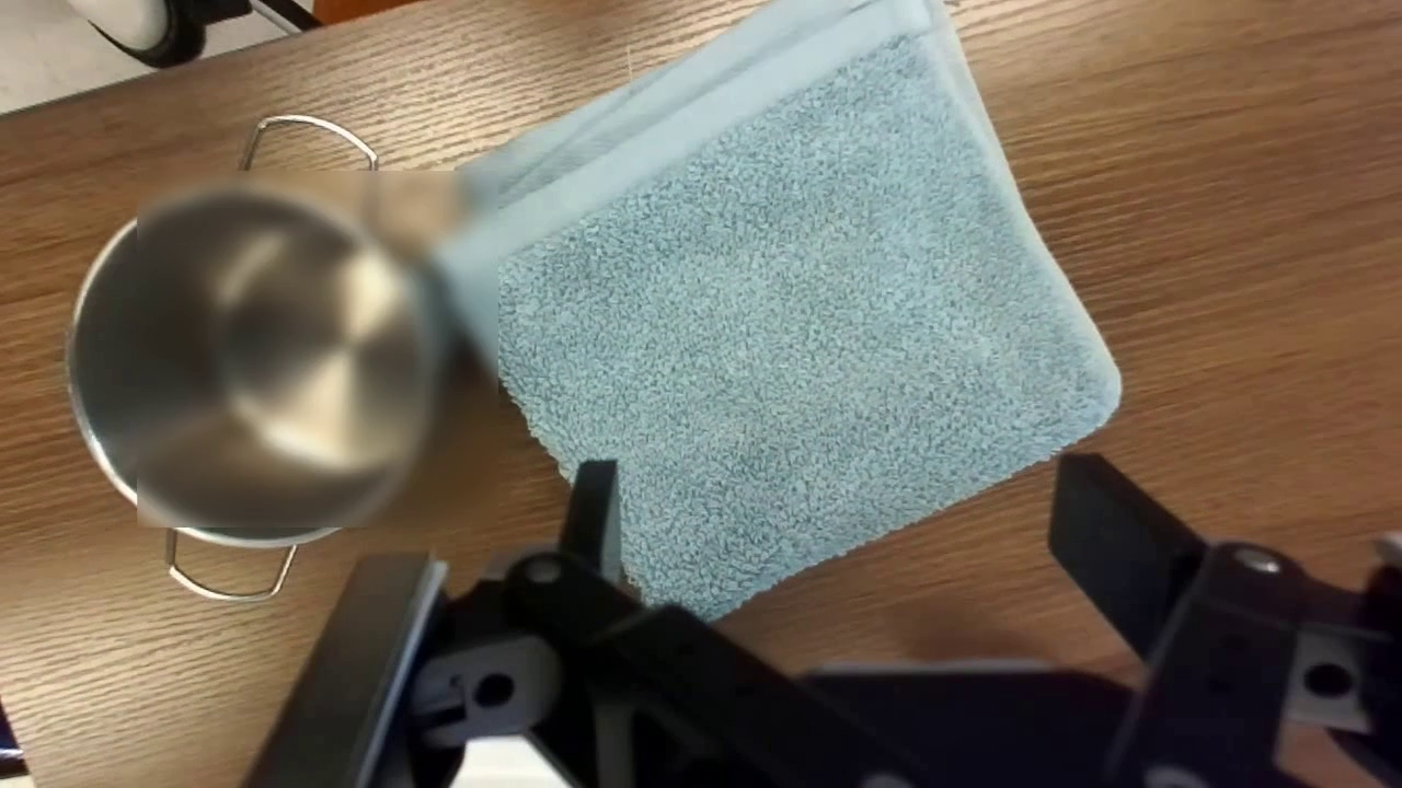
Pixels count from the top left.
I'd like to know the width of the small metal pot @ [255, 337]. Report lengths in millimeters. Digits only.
100
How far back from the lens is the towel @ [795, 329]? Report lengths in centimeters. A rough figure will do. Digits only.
27
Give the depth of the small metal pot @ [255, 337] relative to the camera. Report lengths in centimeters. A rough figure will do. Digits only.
28
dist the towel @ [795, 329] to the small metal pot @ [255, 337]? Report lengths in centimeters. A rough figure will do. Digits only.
19
